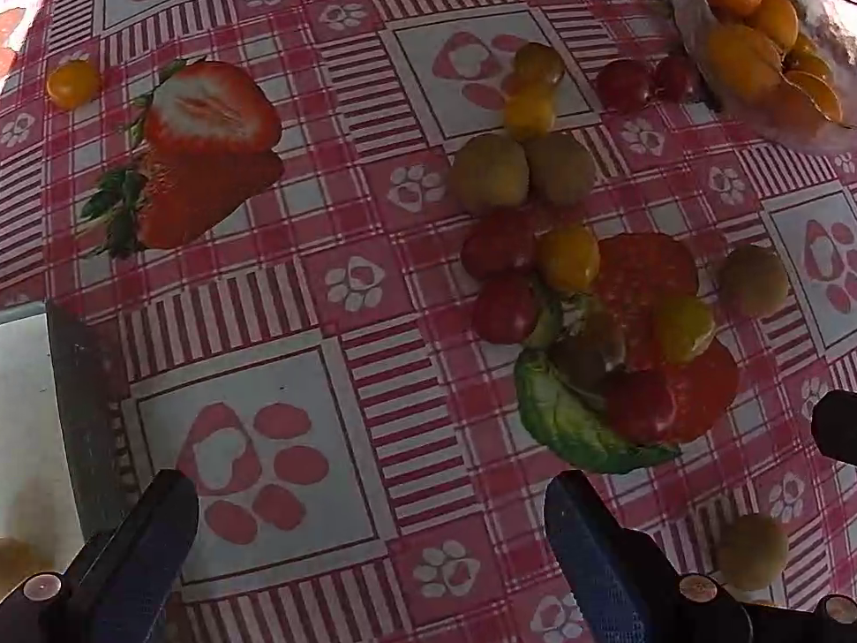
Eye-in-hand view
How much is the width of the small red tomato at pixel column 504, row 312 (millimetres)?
Measured across, the small red tomato at pixel column 504, row 312 comes to 20 mm.
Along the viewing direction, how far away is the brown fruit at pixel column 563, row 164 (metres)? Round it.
In camera coordinates, the brown fruit at pixel column 563, row 164 has a depth of 0.17 m.
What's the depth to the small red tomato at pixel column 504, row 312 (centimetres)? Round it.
The z-distance from the camera to the small red tomato at pixel column 504, row 312 is 16 cm.
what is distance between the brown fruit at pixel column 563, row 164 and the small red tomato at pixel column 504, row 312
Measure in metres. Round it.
Measured point to point, the brown fruit at pixel column 563, row 164 and the small red tomato at pixel column 504, row 312 are 0.05 m apart.
